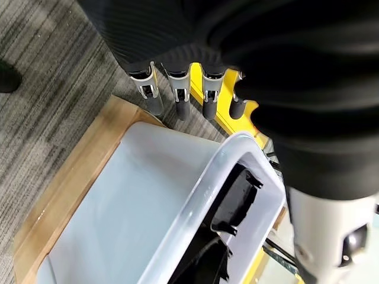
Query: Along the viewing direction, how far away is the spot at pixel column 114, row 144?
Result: 43 centimeters
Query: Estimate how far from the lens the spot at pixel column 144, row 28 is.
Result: 7 centimeters
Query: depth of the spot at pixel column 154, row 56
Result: 8 centimeters
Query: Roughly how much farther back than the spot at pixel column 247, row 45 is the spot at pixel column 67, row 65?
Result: 41 centimeters
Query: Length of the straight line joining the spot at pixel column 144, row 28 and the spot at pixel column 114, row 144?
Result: 40 centimeters
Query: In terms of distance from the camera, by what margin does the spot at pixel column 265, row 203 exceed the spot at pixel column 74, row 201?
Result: 12 centimeters
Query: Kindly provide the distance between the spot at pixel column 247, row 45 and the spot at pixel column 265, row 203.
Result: 56 centimeters
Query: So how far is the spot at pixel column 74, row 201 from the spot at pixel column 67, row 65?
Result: 34 centimeters
